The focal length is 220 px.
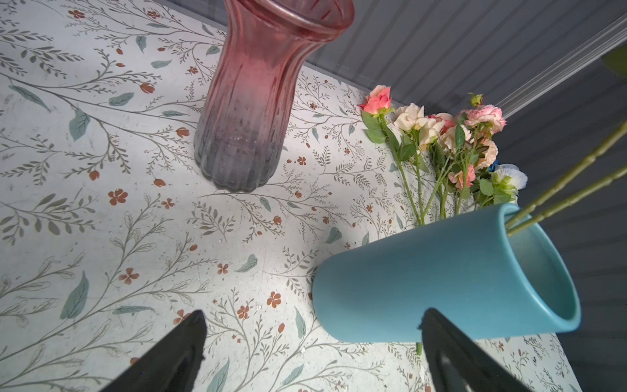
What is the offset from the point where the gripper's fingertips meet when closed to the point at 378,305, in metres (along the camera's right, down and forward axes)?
(0.054, 0.035, 0.087)

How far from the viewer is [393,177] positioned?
45.5 cm

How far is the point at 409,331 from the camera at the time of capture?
17.0cm

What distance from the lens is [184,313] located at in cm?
21.4

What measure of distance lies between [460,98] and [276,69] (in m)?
0.689

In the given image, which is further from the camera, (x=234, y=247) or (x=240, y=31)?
(x=234, y=247)

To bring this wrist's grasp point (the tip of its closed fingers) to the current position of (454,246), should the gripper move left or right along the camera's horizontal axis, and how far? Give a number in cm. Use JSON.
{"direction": "right", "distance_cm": 8.8}

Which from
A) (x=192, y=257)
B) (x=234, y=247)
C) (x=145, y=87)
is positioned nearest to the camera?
(x=192, y=257)

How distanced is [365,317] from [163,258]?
0.677 ft

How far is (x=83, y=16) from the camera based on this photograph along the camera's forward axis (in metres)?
0.292

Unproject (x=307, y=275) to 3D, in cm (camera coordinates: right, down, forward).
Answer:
(-0.8, 9.7, 28.6)

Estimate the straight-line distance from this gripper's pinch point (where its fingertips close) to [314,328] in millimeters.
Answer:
195

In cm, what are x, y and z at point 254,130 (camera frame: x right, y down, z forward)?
(-5.5, -5.7, 20.4)

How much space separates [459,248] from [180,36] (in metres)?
0.461

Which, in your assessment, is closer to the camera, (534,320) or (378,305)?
(534,320)

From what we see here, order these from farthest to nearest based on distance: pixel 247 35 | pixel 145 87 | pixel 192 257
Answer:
pixel 145 87
pixel 192 257
pixel 247 35

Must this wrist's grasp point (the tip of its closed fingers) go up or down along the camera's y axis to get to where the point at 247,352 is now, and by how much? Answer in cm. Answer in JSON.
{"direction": "down", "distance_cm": 9.9}

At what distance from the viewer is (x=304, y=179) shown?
347 millimetres

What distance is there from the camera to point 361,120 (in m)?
0.486

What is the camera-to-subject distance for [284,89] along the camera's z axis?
0.182 m

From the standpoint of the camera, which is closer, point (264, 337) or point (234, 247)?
point (264, 337)

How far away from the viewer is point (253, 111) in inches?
7.46

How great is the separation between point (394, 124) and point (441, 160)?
13.6 cm

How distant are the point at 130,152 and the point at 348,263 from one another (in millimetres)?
271

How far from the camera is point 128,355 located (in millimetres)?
187

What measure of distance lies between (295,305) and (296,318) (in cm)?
1.3

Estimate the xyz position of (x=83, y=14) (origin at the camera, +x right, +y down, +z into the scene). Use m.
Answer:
(-0.307, -0.226, 0.292)
